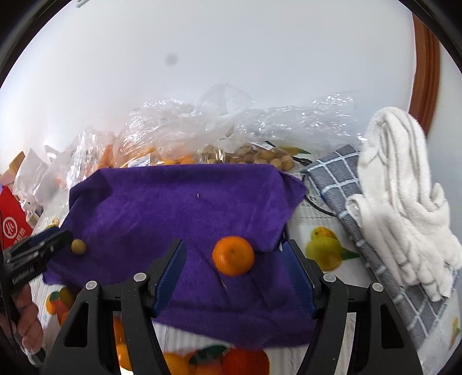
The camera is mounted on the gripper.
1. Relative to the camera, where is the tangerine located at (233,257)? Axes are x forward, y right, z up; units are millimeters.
(159, -1, -56)
